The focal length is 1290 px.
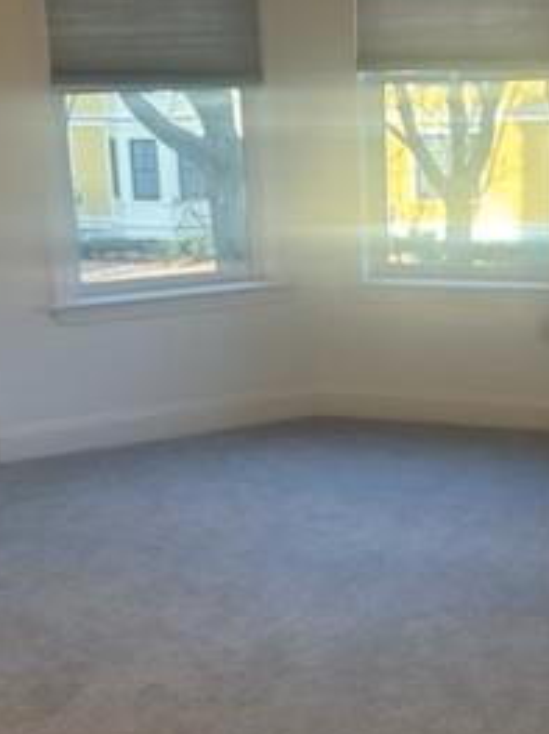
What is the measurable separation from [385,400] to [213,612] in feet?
6.67

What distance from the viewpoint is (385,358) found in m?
5.44

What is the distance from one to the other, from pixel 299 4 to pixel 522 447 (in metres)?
1.96

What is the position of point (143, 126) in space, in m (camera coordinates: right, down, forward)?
(-0.52, -0.95, 5.21)

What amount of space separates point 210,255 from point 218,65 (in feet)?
2.55

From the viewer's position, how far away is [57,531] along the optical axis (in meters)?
4.32

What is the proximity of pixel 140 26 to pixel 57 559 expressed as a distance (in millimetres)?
2133

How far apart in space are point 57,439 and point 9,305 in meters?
0.56

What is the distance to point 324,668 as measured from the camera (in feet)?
10.6

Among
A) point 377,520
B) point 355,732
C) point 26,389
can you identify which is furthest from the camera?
point 26,389

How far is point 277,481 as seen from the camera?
4.73 meters

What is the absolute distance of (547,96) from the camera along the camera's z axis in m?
5.01

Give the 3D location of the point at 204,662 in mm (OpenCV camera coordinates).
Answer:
(-178, 763, 3306)

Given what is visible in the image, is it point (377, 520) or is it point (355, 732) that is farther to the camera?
point (377, 520)

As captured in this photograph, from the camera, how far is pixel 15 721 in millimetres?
3065

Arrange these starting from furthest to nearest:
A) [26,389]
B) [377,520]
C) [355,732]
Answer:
[26,389], [377,520], [355,732]

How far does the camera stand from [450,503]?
4393 mm

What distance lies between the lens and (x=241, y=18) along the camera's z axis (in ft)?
16.8

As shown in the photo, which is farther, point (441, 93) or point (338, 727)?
point (441, 93)

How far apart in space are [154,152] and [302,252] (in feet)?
2.38

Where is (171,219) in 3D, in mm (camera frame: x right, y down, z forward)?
(-417, -601, 5326)

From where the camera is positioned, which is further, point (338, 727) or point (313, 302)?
point (313, 302)

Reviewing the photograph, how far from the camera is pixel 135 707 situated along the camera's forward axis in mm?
3095
